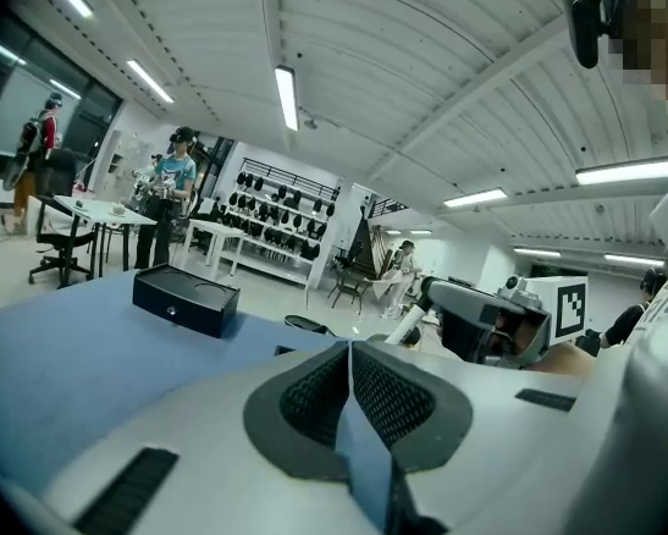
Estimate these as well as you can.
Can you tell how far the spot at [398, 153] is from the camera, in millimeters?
2245 millimeters
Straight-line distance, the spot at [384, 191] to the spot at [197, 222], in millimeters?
3610 millimeters
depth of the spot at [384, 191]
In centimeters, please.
384.7 centimeters
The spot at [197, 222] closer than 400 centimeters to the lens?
yes
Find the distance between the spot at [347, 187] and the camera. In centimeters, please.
375.7 centimeters
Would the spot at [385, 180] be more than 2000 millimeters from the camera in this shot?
yes
